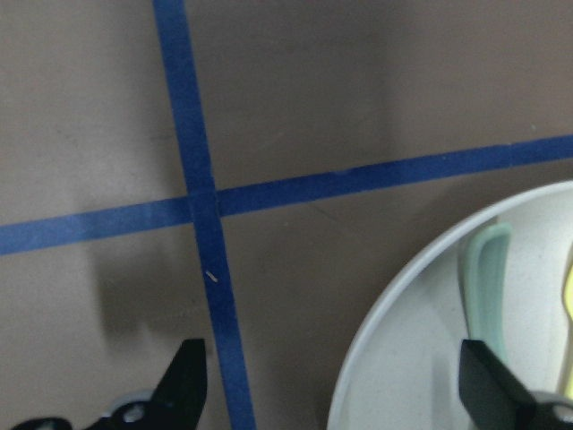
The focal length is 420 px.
Question: How far is the spot at column 350, row 344 away from the spot at column 367, row 38? I need it in m. Number only.
Answer: 0.123

Question: The spot at column 489, row 291 and the spot at column 194, row 95: distance? I need it in m. Number only.
Answer: 0.143

Question: distance camera the spot at column 350, row 344
I need it in m. Number only.
Answer: 0.178

